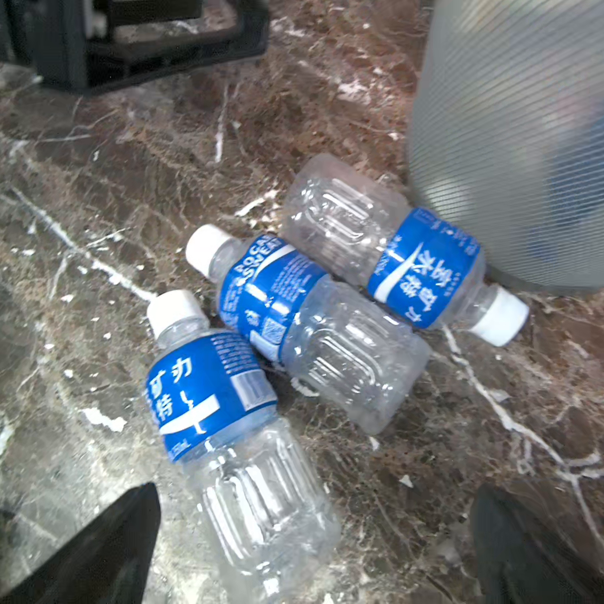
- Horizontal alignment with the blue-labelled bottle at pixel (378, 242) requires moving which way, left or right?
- right
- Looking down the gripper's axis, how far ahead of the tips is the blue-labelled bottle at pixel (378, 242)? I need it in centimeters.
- roughly 13.7 centimeters
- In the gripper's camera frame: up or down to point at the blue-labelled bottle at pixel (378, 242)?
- up
